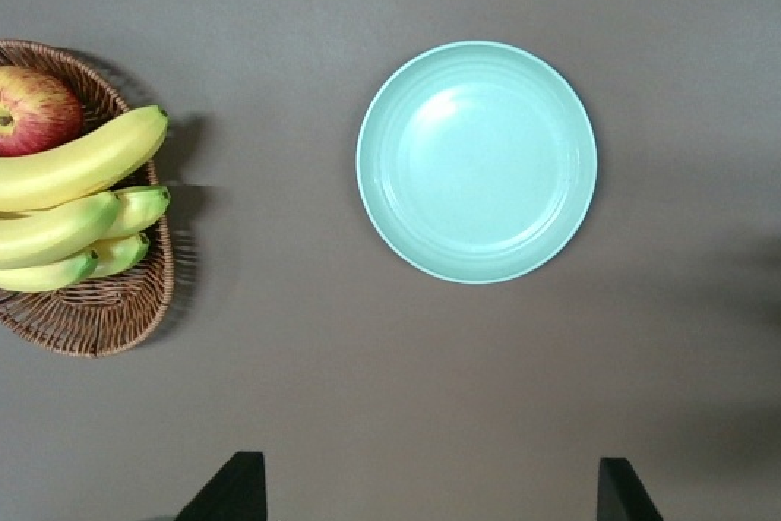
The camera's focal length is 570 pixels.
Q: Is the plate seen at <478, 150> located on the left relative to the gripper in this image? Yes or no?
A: No.
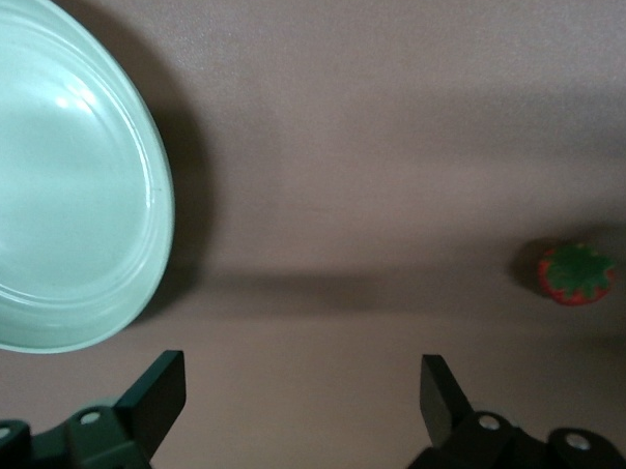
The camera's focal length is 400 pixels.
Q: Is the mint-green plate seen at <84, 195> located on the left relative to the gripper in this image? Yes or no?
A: Yes.
